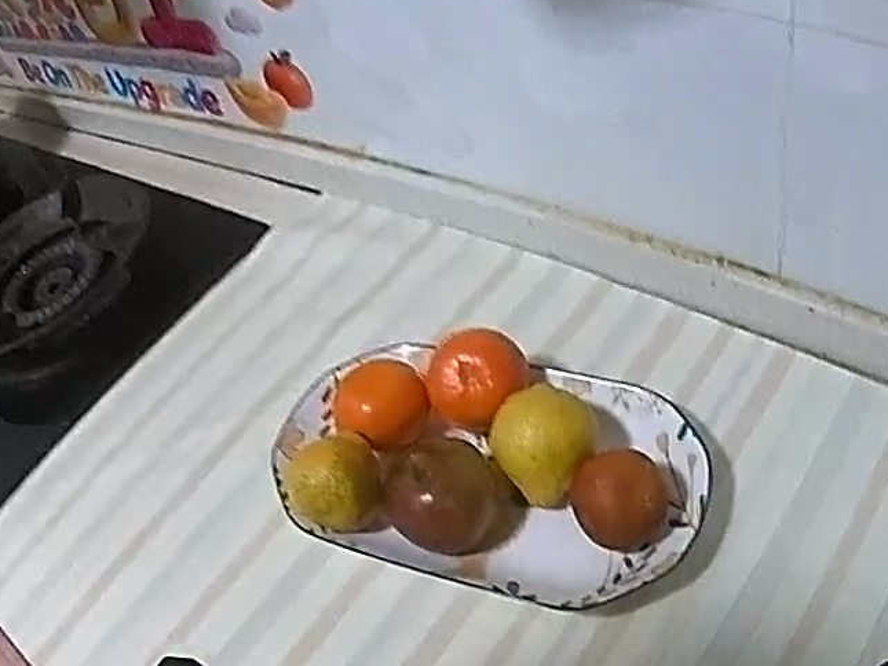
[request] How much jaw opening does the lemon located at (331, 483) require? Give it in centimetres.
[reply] approx. 5.8 cm
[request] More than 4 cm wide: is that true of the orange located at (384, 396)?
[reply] yes
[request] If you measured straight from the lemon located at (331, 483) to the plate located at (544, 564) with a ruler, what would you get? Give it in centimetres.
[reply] approx. 12.9 cm
